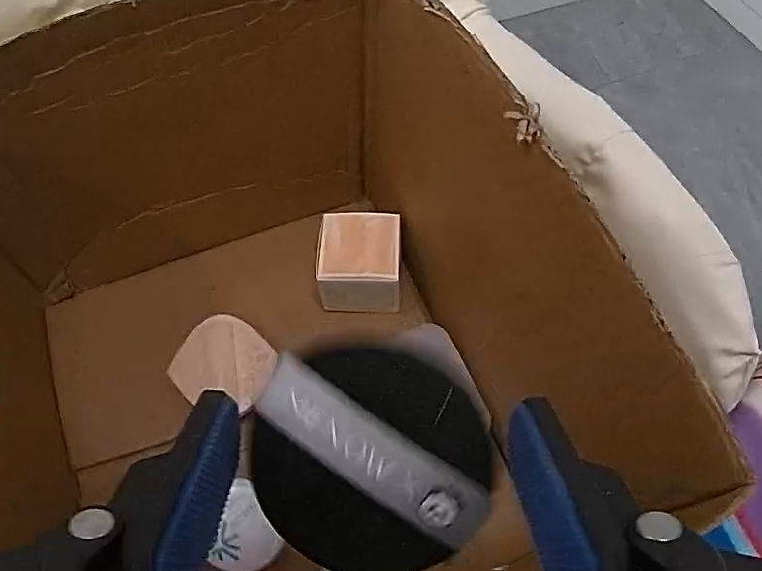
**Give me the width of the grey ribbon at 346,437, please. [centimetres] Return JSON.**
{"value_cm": 1.4}

